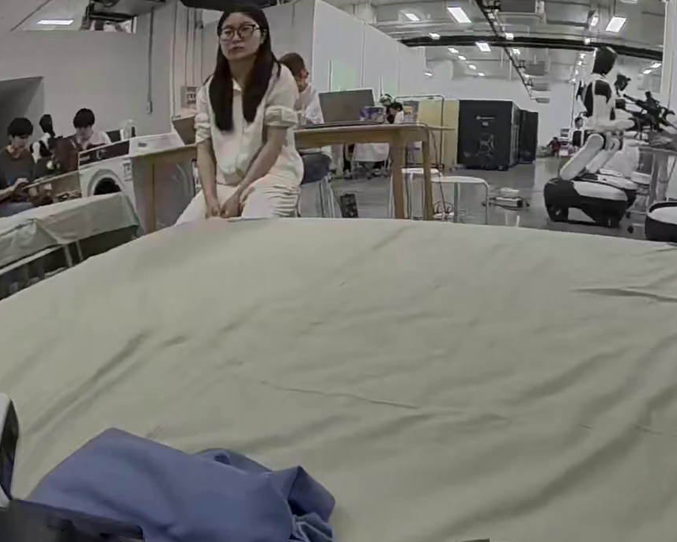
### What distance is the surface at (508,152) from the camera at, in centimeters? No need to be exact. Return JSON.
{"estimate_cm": 683}

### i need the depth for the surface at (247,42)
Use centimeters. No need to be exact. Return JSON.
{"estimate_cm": 157}

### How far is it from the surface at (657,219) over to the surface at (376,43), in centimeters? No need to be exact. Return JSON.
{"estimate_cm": 658}

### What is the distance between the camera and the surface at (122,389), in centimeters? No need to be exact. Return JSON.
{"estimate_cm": 46}

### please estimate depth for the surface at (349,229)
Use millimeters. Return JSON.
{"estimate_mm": 1136}

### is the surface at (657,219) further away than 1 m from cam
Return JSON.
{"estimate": true}

